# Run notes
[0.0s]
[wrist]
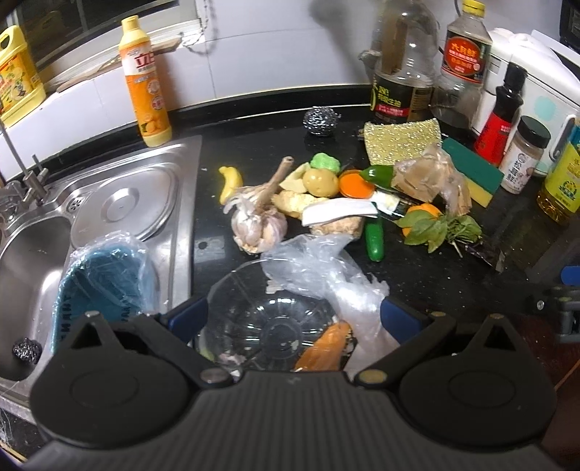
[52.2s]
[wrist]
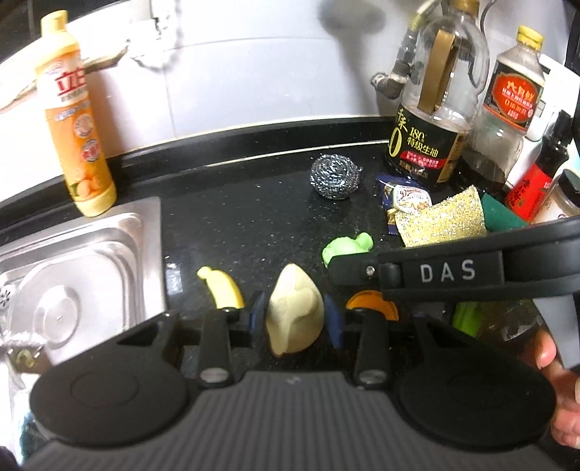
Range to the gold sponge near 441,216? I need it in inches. 9.9 inches.
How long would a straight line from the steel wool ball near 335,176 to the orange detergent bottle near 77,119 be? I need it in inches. 11.2 inches.
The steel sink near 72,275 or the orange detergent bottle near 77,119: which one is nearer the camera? The orange detergent bottle.
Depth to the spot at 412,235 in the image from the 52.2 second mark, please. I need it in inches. 10.1 inches.
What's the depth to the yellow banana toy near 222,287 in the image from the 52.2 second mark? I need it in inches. 7.9 inches.
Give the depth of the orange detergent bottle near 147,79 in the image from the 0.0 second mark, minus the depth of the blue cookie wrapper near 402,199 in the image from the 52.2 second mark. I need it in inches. 1.9 inches.
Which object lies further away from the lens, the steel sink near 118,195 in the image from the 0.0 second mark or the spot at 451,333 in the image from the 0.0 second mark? The steel sink near 118,195 in the image from the 0.0 second mark.
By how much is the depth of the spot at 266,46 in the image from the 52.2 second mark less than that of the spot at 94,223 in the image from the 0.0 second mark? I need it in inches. 3.2 inches.
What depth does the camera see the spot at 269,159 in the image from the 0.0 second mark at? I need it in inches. 15.0 inches.
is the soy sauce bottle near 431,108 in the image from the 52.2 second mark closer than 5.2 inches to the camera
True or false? False.
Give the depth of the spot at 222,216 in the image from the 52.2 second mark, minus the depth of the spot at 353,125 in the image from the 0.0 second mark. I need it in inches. -6.1 inches.
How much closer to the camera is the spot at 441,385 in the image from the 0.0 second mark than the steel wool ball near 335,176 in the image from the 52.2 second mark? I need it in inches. 9.2 inches.
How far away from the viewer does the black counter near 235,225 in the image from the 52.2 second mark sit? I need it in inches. 10.8 inches.
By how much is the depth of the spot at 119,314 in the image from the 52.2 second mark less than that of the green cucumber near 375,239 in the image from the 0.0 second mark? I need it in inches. 2.4 inches.
